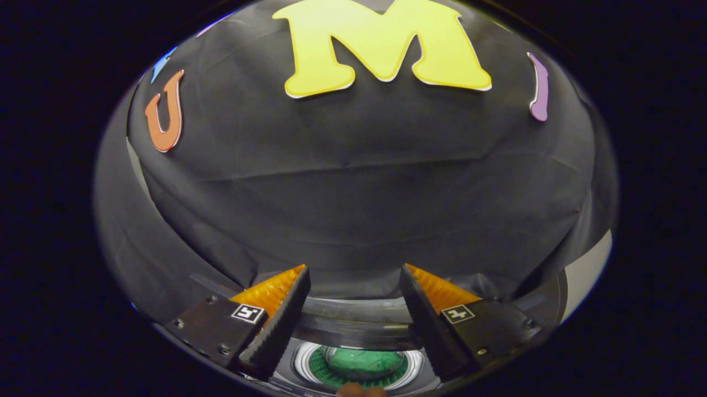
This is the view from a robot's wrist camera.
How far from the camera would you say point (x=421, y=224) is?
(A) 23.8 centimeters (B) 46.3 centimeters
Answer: B
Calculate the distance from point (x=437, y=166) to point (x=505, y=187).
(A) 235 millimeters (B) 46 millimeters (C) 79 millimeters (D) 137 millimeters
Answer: A
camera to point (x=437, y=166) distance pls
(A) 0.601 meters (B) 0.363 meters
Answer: B
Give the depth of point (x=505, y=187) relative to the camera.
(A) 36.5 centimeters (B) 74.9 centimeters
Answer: A
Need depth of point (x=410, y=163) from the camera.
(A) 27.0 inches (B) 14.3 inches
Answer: B
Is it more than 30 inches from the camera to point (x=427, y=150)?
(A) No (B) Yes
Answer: A
